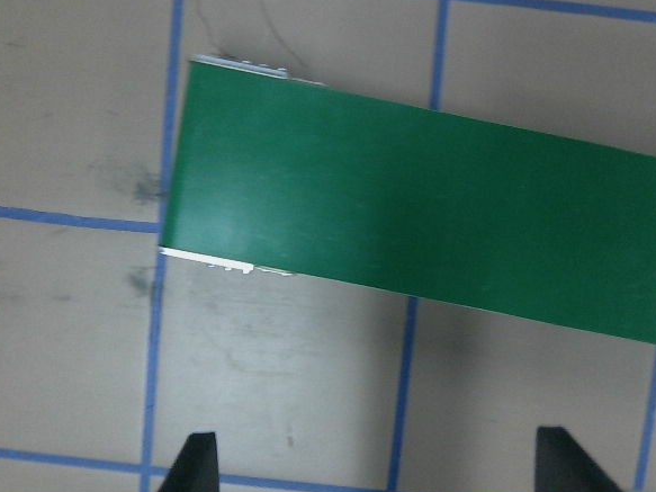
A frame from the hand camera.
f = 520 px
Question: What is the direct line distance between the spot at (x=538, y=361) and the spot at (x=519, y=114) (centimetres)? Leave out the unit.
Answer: 23.5

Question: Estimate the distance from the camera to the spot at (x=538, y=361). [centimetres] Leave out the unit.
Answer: 49.5

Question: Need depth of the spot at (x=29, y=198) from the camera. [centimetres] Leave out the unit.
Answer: 49.0

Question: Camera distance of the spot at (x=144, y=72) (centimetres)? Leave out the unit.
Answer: 48.2

